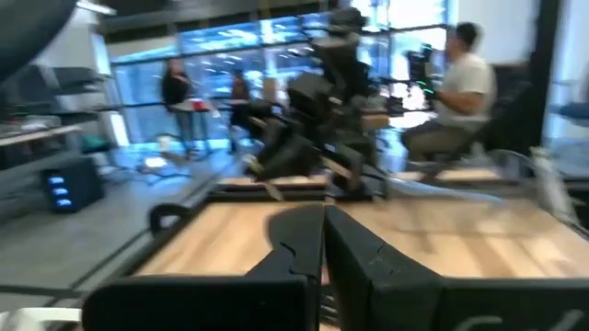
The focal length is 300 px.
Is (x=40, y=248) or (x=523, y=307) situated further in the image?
(x=40, y=248)

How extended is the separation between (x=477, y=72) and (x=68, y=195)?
146.39 inches

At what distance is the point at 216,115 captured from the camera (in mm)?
4617

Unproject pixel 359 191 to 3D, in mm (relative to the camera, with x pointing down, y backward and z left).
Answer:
(54, -692, -146)

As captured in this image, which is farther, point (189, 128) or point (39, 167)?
point (189, 128)

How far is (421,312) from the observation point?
4.0 cm

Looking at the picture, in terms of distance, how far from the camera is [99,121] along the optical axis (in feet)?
13.068

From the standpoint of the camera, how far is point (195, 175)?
391.7cm

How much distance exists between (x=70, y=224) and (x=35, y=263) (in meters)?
0.655

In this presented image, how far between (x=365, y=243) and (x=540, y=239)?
0.562 metres

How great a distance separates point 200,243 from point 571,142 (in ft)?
12.506

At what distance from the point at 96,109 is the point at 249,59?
7.101 ft

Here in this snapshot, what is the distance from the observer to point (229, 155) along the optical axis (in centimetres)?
458.0

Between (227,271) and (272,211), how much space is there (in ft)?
0.740

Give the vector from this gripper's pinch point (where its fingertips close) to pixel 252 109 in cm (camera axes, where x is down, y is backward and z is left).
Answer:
(-10.2, -31.3, 7.2)

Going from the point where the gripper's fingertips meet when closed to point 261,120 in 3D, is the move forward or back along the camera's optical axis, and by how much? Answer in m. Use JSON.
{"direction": "forward", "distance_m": 0.315}

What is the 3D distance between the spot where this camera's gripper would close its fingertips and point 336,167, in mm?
258

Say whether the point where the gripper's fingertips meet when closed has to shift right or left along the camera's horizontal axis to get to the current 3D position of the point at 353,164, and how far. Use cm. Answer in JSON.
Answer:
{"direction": "right", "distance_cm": 5.6}

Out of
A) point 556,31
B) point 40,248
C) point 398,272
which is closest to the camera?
point 398,272

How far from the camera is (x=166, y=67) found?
4.537 meters

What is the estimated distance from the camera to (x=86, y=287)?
1.858m

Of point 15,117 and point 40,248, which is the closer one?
point 40,248

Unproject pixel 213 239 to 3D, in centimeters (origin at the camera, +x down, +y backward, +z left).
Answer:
(14.0, -58.7, 16.3)

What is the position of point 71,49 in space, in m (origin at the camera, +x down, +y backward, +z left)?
(-1.822, -4.502, 3.440)

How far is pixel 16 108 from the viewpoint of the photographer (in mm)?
3171

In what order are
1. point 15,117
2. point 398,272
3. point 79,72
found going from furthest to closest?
point 79,72 > point 15,117 > point 398,272

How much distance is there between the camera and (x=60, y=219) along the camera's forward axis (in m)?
2.942
